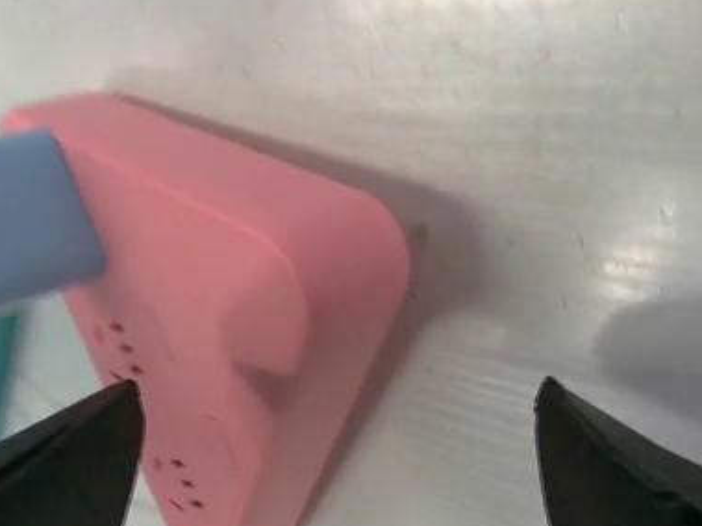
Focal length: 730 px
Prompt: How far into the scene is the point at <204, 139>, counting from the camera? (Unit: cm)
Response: Roughly 18.8 cm from the viewpoint.

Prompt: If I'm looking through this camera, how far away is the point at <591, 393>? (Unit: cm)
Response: I'd say 16.5 cm.

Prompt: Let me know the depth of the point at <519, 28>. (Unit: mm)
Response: Roughly 155 mm from the viewpoint.

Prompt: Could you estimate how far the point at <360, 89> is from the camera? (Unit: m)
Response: Estimated at 0.180 m.

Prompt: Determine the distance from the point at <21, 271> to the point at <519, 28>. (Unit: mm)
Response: Around 128 mm, point to point.

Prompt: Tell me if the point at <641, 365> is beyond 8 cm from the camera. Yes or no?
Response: yes

